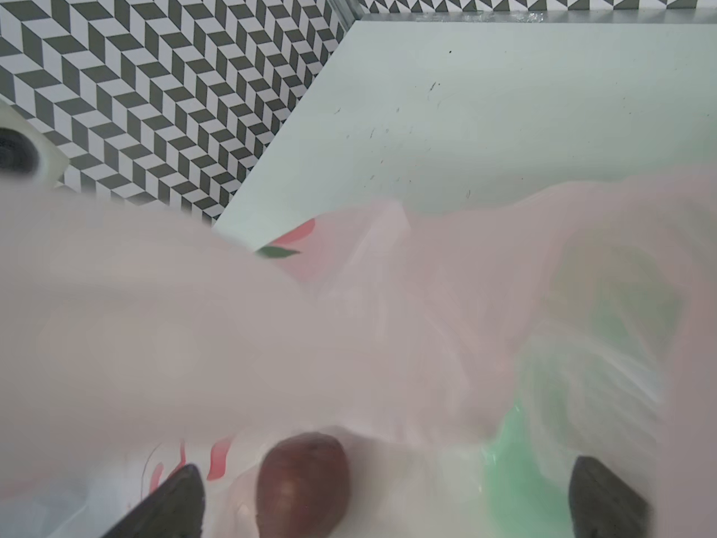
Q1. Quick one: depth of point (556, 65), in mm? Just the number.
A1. 397

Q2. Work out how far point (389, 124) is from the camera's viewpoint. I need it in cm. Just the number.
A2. 49

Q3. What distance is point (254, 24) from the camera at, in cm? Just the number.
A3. 57

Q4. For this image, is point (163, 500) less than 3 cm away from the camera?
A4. No.

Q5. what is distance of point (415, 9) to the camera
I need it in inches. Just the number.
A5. 22

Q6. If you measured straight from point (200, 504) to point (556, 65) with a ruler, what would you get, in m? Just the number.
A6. 0.47

